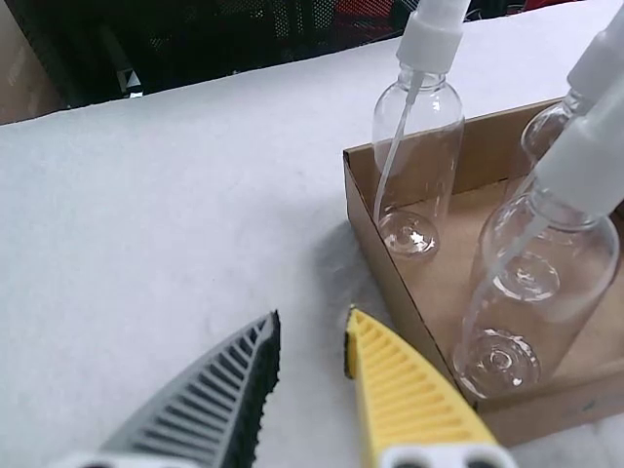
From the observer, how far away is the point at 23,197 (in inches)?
12.86

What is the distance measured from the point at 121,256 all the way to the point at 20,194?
0.364 ft

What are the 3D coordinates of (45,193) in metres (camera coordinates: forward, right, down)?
(0.327, -0.191, -0.028)

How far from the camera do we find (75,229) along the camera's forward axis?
0.302m

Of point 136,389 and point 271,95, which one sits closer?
point 136,389

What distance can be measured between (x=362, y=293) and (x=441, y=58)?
13.3 centimetres

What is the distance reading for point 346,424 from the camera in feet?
0.717

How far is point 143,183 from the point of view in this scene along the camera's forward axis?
327 mm

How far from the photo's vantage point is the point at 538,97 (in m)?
0.362

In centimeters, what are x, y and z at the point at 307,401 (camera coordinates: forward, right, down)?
(22.6, 0.1, 8.6)

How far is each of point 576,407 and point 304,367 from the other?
12.4 centimetres

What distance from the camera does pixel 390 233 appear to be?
25.8 centimetres

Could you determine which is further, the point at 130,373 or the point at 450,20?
the point at 130,373

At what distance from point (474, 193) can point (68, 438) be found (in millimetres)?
278

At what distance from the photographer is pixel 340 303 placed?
0.839ft

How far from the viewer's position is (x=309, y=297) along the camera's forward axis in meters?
0.259

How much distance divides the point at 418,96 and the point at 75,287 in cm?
22.4

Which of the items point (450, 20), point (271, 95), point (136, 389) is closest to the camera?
point (450, 20)

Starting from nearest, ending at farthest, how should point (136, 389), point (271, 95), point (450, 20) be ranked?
point (450, 20), point (136, 389), point (271, 95)

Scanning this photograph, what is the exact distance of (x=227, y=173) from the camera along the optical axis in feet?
1.077

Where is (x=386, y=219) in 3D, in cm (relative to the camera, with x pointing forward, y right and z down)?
(25.5, 4.7, -0.7)

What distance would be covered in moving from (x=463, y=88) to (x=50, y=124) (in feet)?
1.152

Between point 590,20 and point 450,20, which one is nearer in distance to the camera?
point 450,20
